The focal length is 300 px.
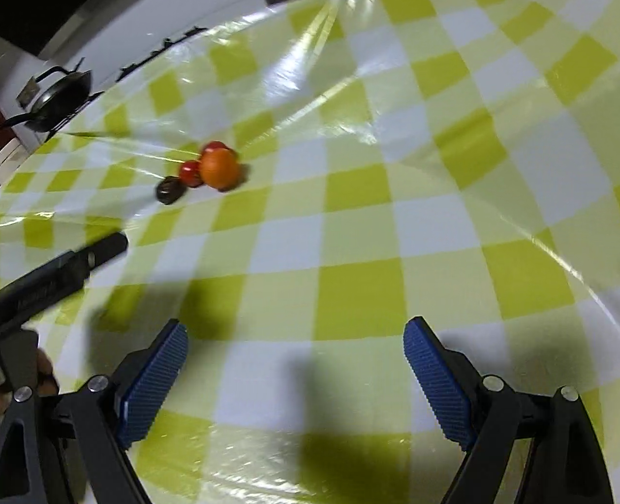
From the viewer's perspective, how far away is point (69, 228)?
316 mm

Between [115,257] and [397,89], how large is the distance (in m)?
0.29

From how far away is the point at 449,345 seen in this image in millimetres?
145

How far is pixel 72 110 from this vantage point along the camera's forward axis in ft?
2.17

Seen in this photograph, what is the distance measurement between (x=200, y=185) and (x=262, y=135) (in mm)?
98

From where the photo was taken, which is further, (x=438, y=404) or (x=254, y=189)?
(x=254, y=189)

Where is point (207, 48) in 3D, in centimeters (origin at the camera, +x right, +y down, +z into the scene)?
(-12.9, -26.1, 30.3)

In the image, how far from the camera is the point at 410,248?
19.5 centimetres

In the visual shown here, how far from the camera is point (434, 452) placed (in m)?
0.11

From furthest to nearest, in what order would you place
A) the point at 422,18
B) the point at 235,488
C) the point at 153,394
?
the point at 422,18 → the point at 235,488 → the point at 153,394

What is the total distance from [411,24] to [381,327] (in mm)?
316

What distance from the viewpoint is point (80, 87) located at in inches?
25.51

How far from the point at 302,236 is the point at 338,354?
4.03 inches

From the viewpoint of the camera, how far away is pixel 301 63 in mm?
296

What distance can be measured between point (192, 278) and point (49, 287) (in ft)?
0.44

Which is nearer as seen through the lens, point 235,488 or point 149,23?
point 235,488

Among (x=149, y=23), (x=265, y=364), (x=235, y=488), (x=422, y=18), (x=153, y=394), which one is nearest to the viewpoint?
(x=153, y=394)

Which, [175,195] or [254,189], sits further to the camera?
[175,195]

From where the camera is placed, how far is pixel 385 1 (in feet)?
0.80

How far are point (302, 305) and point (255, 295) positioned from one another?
0.04m

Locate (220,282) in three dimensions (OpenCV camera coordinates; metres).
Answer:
(-0.070, 0.024, 0.228)

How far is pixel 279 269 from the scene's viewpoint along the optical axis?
0.715 feet

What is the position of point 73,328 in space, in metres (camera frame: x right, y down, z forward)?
(-0.262, 0.088, 0.250)
